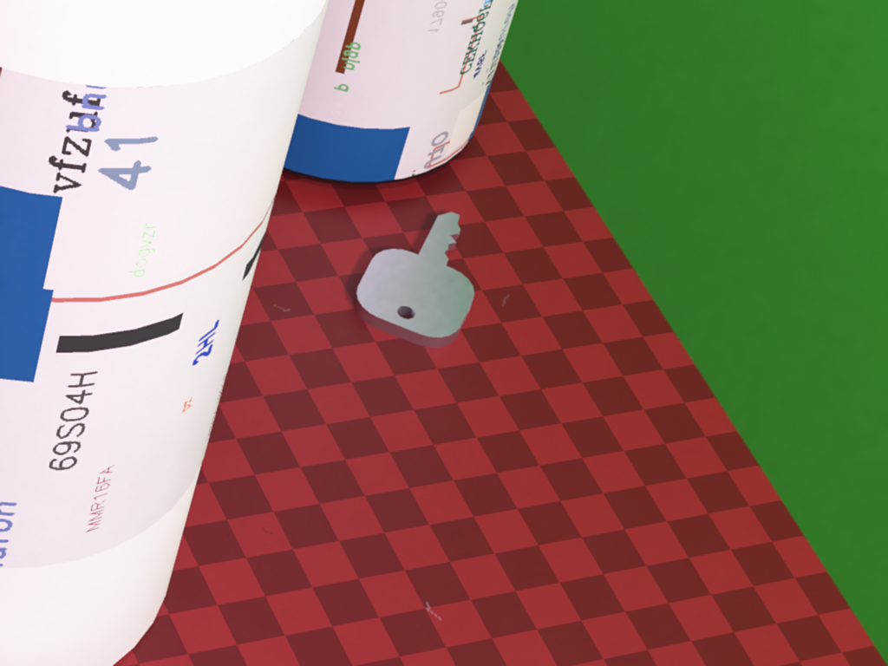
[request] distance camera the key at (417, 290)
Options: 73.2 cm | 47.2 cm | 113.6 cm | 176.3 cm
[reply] 73.2 cm
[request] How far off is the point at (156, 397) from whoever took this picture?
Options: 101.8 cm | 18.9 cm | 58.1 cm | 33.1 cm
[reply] 58.1 cm
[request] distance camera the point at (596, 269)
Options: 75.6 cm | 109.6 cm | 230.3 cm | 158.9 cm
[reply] 75.6 cm
